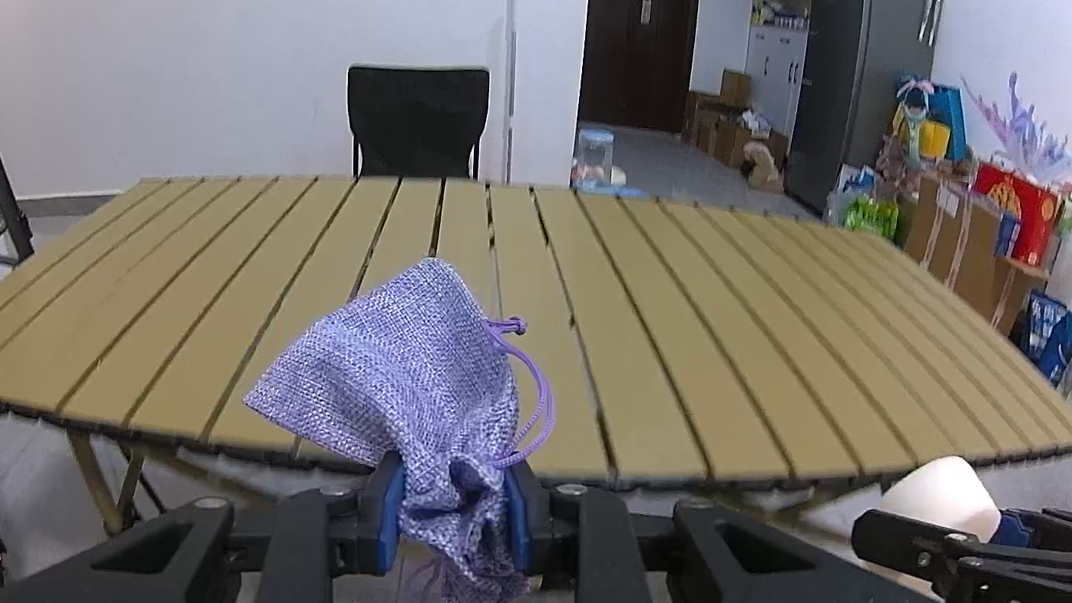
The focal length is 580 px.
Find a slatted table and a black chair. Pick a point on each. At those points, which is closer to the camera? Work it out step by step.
Slatted table: pixel (689, 310), depth ≈ 49.7 cm
Black chair: pixel (417, 121), depth ≈ 139.1 cm
Compare the depths: 49.7 < 139.1
Answer: slatted table
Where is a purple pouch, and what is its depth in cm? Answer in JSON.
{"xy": [396, 386], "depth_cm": 15.3}
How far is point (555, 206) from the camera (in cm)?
72.9
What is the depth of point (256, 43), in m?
1.708
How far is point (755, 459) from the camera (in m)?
0.327
